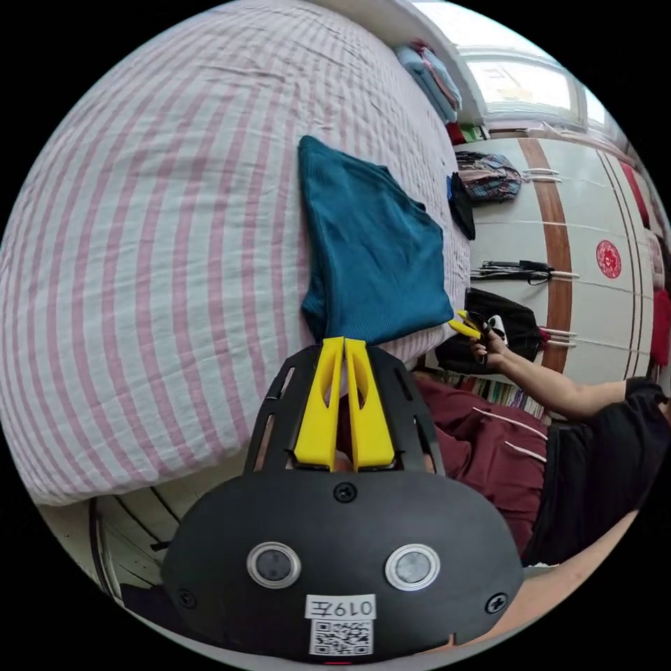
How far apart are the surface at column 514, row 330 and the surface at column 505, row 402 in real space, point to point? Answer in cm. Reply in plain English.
Just about 80.9 cm.
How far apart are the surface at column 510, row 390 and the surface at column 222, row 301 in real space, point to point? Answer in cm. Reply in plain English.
Just about 235.4 cm.
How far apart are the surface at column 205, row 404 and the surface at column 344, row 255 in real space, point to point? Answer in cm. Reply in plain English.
Just about 26.7 cm.
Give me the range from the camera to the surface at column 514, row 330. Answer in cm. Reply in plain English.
It's roughly 128.1 cm from the lens.
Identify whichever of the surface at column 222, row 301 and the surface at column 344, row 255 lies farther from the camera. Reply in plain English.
It's the surface at column 344, row 255.
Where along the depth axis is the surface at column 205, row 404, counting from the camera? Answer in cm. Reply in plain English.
17.6 cm.
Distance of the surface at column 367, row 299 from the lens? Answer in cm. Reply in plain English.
31.2 cm or so.
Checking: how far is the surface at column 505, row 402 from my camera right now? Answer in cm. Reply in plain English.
Roughly 154.4 cm.
